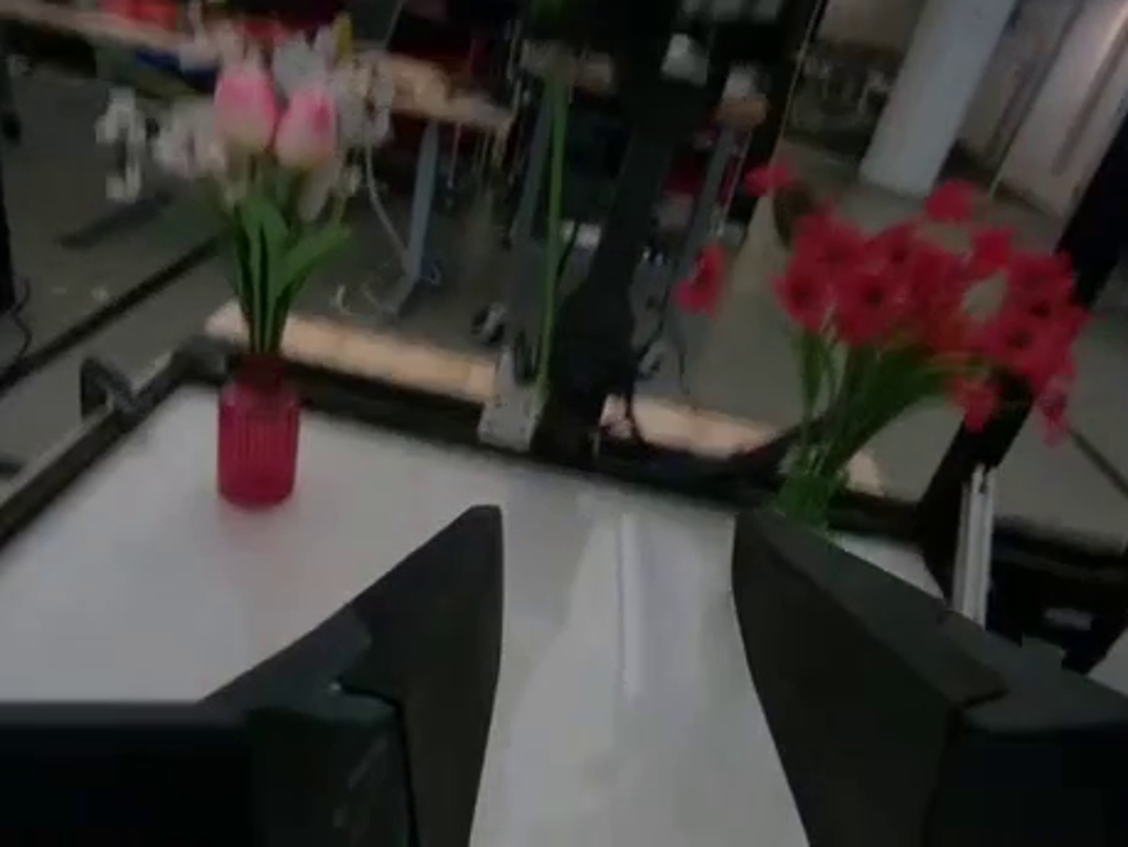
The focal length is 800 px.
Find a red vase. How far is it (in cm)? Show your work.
Location: (262, 407)
Opposite edges: (221, 431), (297, 435)
Span in the image = sqrt((297 - 221)^2 + (435 - 431)^2) = 76 px
Actual span: about 5.5 cm
Distance from the camera = focal length * actual span / span in the image = 800 * 5.5 / 76 = 57.9 cm
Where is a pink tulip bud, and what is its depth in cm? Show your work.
Location: (245, 94)
Opposite edges: (246, 65), (246, 146)
Span in the image = 146 - 65 = 81 px
Actual span: about 4.3 cm
Distance from the camera = focal length * actual span / span in the image = 800 * 4.3 / 81 = 42.5 cm
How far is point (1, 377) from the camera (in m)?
2.09
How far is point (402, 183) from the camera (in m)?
3.51
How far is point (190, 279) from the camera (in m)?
2.85
